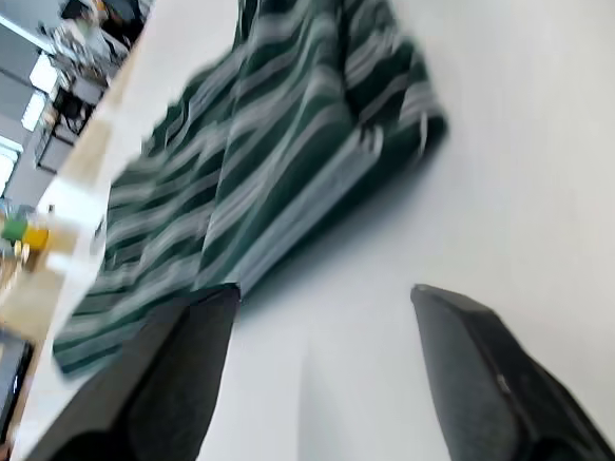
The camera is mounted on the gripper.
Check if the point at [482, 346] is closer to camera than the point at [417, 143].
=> Yes.
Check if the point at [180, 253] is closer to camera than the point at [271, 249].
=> No.
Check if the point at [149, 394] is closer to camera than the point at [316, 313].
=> Yes.
